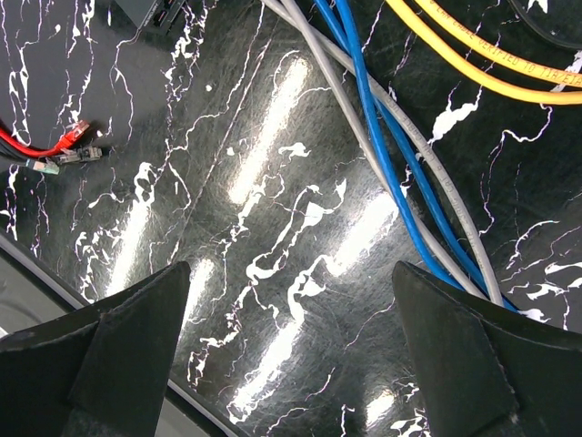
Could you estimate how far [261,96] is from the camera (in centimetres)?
25.2

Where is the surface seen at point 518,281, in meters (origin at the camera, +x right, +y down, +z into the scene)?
(0.144, 0.038, 0.226)

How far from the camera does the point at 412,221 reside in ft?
0.707

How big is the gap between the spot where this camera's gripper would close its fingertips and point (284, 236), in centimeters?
13.1

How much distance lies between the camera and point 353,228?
10.13 inches

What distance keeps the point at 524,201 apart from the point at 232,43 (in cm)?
21.6

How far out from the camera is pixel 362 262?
10.34 inches

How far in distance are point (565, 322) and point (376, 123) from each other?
174 millimetres

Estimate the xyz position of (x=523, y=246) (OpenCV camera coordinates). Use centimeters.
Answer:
(14.2, 1.5, 21.8)

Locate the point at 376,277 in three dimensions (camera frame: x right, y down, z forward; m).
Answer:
(0.060, 0.040, 0.262)

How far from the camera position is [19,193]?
391mm

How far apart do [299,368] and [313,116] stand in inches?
8.52

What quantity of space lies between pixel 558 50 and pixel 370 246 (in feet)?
0.503

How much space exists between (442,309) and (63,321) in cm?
9.8

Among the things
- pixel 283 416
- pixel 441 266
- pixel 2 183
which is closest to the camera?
pixel 441 266

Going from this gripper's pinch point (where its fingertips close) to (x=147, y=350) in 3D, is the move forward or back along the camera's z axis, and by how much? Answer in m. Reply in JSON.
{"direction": "back", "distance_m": 0.043}

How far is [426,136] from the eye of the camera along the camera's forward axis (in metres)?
0.220

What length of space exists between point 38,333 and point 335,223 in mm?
205

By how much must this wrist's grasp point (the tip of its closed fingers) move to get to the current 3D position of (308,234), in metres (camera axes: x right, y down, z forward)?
(0.012, -0.010, 0.123)

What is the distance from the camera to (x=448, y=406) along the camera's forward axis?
0.316 ft

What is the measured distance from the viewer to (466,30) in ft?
0.615

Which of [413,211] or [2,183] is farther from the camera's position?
[2,183]

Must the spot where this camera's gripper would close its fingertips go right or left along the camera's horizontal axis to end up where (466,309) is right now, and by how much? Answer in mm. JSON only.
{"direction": "right", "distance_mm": 46}

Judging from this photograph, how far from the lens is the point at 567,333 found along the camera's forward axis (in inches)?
2.90

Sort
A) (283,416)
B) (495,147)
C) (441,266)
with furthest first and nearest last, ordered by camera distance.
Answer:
(283,416) > (441,266) > (495,147)

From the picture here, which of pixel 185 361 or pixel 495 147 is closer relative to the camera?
pixel 495 147

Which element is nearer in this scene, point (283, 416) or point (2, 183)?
point (283, 416)
